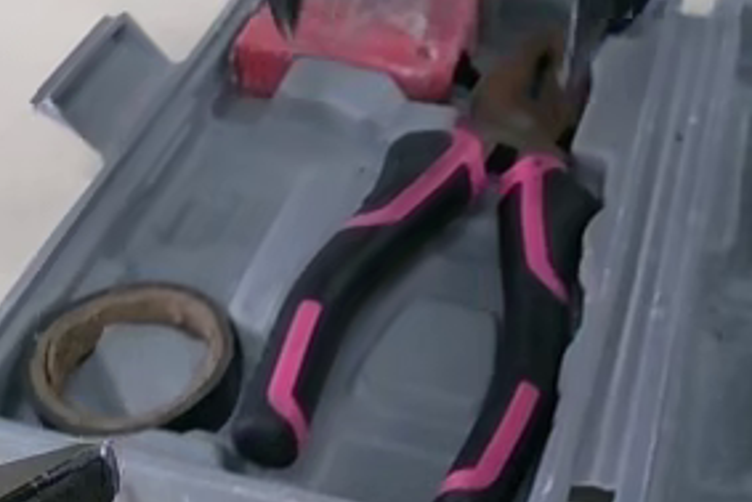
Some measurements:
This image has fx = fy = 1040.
the black tape roll width: 44 millimeters
farther from lens, the pliers at (x=511, y=136) or the black tape roll: The pliers
